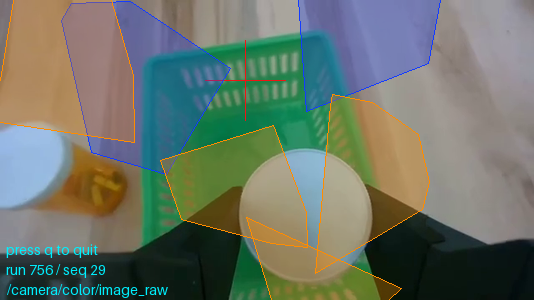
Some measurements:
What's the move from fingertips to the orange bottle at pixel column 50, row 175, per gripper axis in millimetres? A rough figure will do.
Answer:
112 left, then 2 up, then 15 forward
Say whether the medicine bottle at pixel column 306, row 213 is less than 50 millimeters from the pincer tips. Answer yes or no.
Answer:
yes
